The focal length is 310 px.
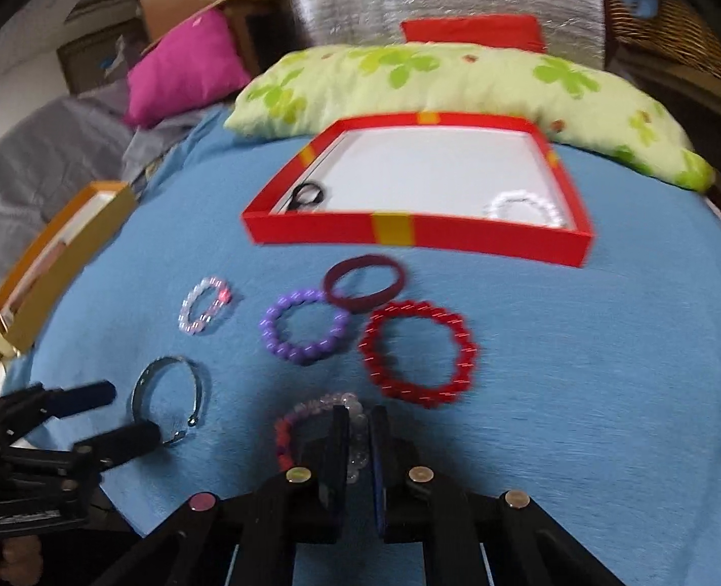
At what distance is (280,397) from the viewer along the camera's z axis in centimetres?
15.8

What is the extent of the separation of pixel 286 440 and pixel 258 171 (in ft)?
1.212

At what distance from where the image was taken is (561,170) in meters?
0.224

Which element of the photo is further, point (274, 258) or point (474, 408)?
point (274, 258)

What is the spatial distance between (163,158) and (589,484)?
33.38 inches

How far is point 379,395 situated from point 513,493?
0.300 feet

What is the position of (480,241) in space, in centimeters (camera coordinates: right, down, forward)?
(8.0, -3.6, 19.7)

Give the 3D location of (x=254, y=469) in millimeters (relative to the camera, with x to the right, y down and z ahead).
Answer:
(-54, 89, 134)

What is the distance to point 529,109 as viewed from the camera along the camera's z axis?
310 millimetres

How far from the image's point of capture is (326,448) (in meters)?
0.089

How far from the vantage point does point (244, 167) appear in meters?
0.425

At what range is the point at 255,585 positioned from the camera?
0.115 feet

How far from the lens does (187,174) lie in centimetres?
50.6

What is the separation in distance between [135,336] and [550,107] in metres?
0.529

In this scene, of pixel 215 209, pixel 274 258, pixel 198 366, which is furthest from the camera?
pixel 215 209

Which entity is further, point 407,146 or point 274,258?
point 407,146

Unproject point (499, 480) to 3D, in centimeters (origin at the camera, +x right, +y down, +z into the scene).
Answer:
(6.3, 8.0, 10.9)

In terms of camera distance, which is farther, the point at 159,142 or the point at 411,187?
the point at 159,142

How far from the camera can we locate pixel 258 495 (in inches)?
2.50

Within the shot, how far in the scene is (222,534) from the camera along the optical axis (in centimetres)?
5.4

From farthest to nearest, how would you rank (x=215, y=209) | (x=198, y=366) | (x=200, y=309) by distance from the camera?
1. (x=215, y=209)
2. (x=200, y=309)
3. (x=198, y=366)

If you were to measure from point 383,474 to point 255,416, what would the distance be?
0.335 feet

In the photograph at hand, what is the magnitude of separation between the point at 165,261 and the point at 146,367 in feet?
0.462
